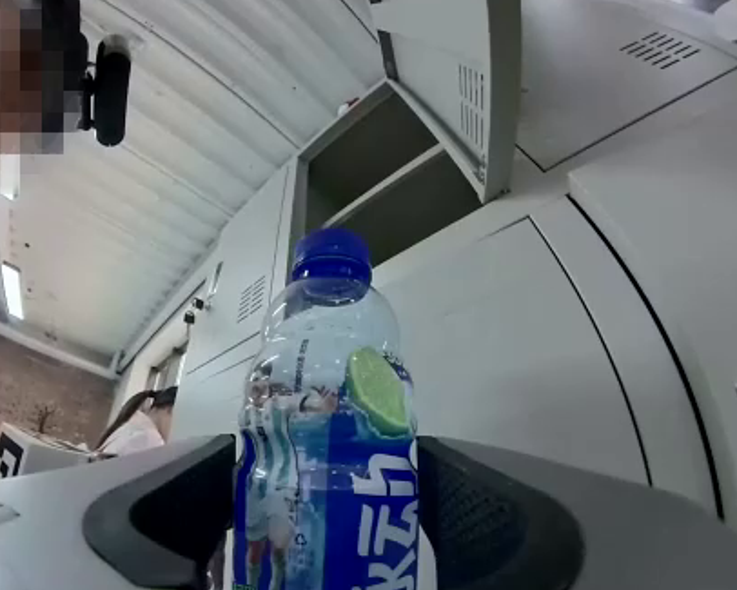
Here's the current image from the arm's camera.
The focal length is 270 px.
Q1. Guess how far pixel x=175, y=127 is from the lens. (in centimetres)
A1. 123.7 cm

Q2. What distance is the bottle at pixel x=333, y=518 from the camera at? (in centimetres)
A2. 6.1 cm

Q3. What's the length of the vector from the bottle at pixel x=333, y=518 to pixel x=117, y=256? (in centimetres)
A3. 291.0 cm

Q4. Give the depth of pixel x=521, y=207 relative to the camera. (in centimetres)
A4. 18.6 cm

